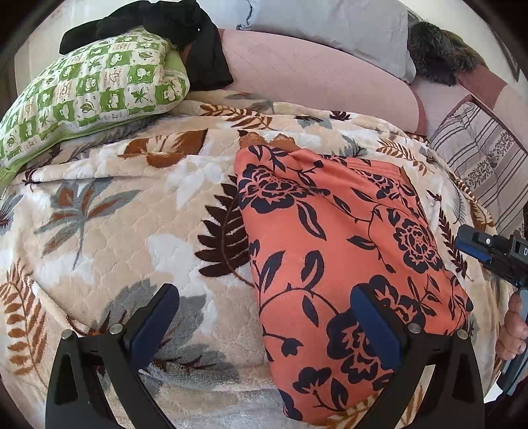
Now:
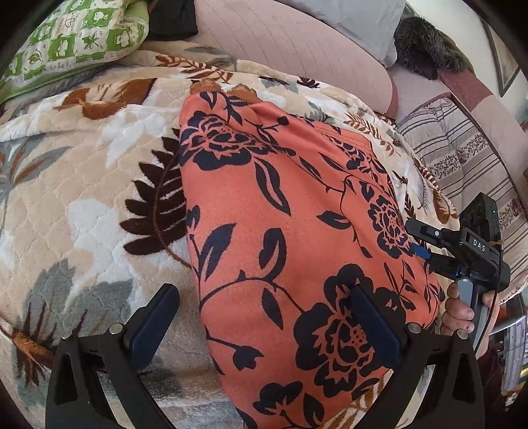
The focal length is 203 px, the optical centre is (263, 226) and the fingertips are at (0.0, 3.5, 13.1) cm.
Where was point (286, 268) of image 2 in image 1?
[322, 280]
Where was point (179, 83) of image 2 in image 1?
[227, 134]
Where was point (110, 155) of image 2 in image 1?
[179, 198]
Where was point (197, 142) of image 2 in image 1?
[252, 190]
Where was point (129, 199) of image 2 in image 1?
[201, 235]
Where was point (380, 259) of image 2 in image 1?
[404, 274]
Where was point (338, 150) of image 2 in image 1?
[368, 182]
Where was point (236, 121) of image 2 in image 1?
[280, 170]
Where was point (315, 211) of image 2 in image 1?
[346, 236]
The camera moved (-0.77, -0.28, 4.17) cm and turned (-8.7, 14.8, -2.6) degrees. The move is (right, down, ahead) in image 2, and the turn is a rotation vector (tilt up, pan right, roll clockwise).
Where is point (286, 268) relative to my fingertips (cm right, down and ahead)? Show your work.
Match in image 1: (322, 280)
Lens distortion: too large to triangulate
Depth by eye ≈ 9.5 cm
Right of the camera = (x - centre x) · depth / focal length = (286 - 263) · 9.5 / 203 = 1.1 cm
Down from the camera = (y - centre y) · depth / focal length = (268 - 226) · 9.5 / 203 = 2.0 cm
From the fingertips = (right, down, depth) - fingertips = (1.1, 2.0, 9.5) - (0.0, 3.5, 13.1) = (1.1, -1.5, -3.6) cm
Would the fingertips close on that exact spot? no
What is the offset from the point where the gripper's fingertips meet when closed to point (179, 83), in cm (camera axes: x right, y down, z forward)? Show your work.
Match in image 1: (227, 134)
Lens distortion: too large to triangulate
Depth by eye ≈ 18.4 cm
Right of the camera ≈ -10.1 cm
Down from the camera ≈ -17.2 cm
From the fingertips = (right, down, depth) - fingertips = (-10.1, -17.2, 18.4) - (0.0, 3.5, 13.1) = (-10.1, -20.7, 5.3) cm
Would the fingertips close on that exact spot? no
